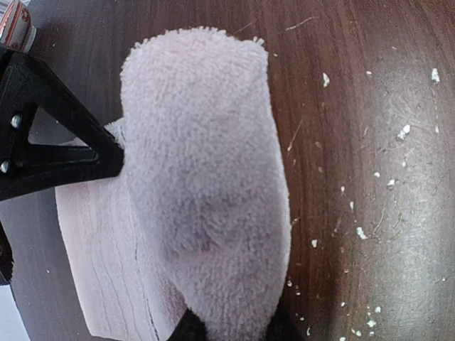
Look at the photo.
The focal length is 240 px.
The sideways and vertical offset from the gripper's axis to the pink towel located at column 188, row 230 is 2 centimeters left and 3 centimeters up.
